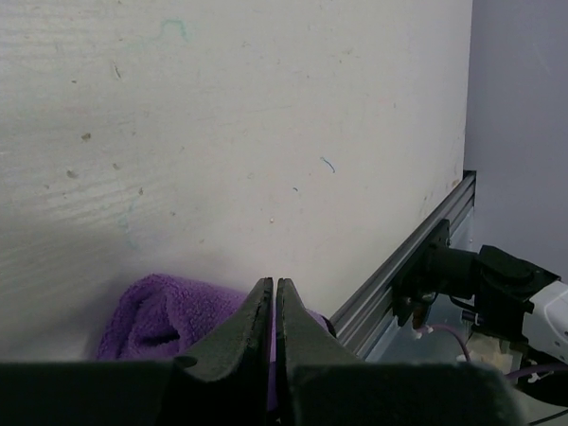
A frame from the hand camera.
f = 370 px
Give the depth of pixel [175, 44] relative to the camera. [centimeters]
approximately 17.0 cm
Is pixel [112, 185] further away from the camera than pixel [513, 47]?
no
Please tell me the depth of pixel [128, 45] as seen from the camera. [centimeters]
approximately 15.4 cm
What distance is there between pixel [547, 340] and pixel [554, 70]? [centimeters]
approximately 43.2 cm
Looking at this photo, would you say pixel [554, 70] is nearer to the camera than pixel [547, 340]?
no
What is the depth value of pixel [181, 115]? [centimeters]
approximately 17.8 cm
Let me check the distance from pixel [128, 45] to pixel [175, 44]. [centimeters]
approximately 2.4 cm
